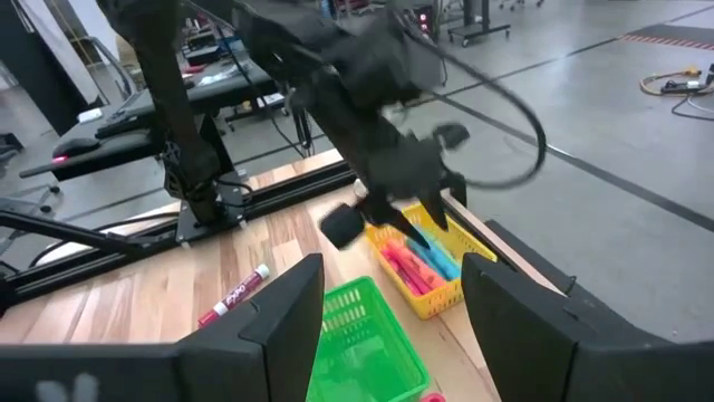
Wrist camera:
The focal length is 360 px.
From the camera's viewpoint, the farther of point [536, 91] and the basket at pixel [437, 293] is point [536, 91].
Point [148, 180] appears at a camera distance of 2.96 m.
Relative to point [586, 195], point [442, 24] is further back by 2.47 m.
The estimated depth of point [681, 189] from the camera is 1.72 m.
The distance between the lens and point [483, 31] is 4.06 m.
